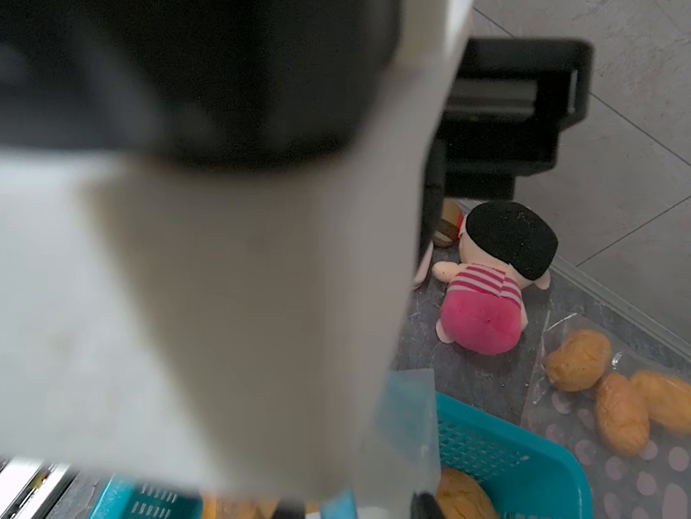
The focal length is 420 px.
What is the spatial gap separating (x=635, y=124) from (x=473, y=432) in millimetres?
403

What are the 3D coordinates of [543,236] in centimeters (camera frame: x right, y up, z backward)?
(23.5, 2.5, -48.6)

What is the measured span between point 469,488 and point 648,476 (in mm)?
273

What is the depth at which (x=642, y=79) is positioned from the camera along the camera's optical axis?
1.510ft

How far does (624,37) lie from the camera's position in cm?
44.3

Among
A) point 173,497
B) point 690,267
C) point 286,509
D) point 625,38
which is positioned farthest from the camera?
point 690,267

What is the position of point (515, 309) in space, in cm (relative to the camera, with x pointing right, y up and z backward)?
(19.0, -5.3, -45.7)

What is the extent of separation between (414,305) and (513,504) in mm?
212

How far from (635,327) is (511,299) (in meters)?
0.27

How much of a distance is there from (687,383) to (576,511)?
282 mm

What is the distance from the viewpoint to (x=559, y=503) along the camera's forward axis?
347 millimetres

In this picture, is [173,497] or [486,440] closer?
[173,497]

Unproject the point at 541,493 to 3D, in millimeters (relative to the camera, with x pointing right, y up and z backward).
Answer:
(176, -196, -364)

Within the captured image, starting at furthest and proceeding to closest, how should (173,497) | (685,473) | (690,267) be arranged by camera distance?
(690,267), (685,473), (173,497)

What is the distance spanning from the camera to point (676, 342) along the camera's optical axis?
62.1 centimetres

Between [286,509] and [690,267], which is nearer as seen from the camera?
[286,509]

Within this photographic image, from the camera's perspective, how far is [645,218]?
0.56m

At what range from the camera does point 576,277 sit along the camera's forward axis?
0.59 m

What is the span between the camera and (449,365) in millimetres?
473

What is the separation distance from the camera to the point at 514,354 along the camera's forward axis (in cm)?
50.4

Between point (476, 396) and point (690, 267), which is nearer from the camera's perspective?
point (476, 396)

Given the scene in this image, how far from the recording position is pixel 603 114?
19.80 inches

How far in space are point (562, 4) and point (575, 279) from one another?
0.33 metres
